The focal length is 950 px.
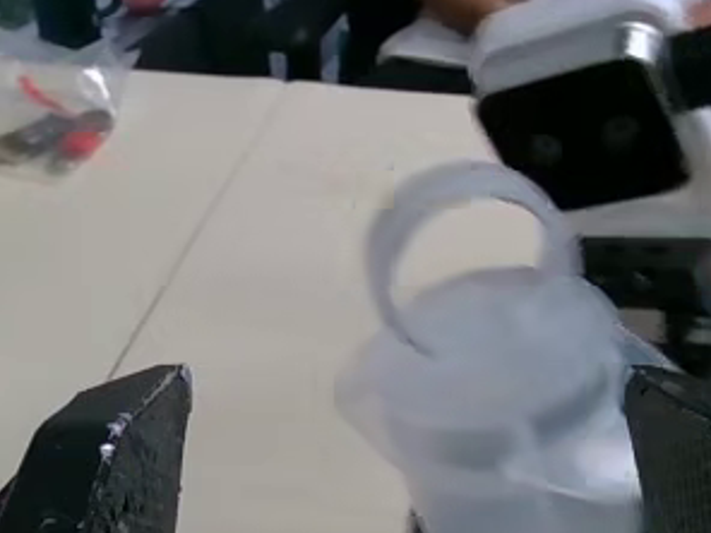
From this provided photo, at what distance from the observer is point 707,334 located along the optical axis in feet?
0.681

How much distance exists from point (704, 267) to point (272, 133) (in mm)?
535

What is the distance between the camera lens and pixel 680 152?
220 millimetres

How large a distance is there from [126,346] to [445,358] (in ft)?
1.257

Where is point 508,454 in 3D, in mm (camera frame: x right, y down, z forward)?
(24, 30, 151)

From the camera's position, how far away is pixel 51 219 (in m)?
0.614

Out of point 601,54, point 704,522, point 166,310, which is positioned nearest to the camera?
point 704,522

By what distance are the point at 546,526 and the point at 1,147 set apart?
1.972 ft

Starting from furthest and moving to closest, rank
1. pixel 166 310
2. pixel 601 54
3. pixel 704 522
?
pixel 166 310 > pixel 601 54 > pixel 704 522

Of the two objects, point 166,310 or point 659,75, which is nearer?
point 659,75

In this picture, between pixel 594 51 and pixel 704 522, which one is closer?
pixel 704 522

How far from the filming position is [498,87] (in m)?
0.219

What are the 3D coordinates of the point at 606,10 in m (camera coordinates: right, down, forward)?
(0.053, -0.055, 0.210)

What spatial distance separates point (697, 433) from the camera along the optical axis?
8.4cm

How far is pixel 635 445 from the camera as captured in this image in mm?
103

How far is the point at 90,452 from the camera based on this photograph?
7.4 centimetres

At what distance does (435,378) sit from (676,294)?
87mm

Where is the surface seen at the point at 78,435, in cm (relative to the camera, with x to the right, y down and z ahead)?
(-2.3, 1.4, 7.6)

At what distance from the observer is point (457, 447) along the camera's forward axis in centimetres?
15.2

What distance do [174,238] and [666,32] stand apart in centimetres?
42.8

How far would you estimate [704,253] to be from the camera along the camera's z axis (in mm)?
225

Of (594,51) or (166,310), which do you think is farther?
(166,310)

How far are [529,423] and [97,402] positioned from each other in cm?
8.3
